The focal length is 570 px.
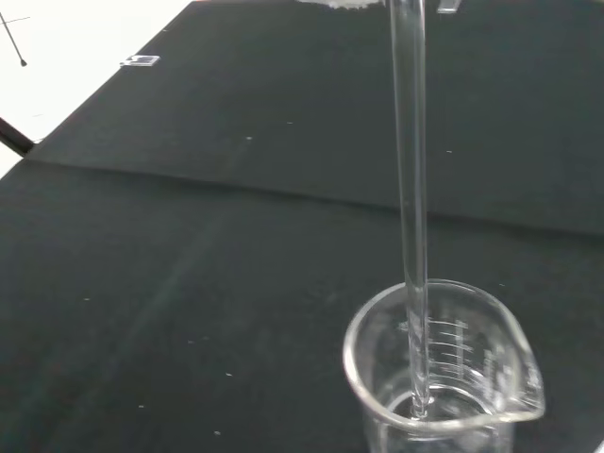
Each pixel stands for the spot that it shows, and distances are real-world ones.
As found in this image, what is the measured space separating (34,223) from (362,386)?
0.374 meters

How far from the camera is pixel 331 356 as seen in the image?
342 millimetres

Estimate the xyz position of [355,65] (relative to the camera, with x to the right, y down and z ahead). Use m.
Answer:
(0.050, -0.161, 0.576)

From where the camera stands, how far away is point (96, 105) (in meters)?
0.616

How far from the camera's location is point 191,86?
1.989ft

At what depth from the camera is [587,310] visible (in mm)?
332

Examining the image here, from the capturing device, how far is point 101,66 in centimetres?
234.7

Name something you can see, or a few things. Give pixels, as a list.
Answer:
- rod [412,218]

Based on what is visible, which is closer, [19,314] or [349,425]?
[349,425]

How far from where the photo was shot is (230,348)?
1.179ft

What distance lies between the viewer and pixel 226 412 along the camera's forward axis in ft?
1.079

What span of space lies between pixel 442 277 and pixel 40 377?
264 millimetres

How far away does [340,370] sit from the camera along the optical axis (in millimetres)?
334

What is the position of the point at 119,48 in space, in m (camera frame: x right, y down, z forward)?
(-0.775, -0.750, 2.433)

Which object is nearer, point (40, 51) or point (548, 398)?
point (548, 398)

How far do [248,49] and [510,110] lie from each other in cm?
30.2

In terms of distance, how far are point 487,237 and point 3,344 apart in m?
0.335

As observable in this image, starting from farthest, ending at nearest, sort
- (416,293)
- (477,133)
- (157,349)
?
(477,133) > (157,349) > (416,293)
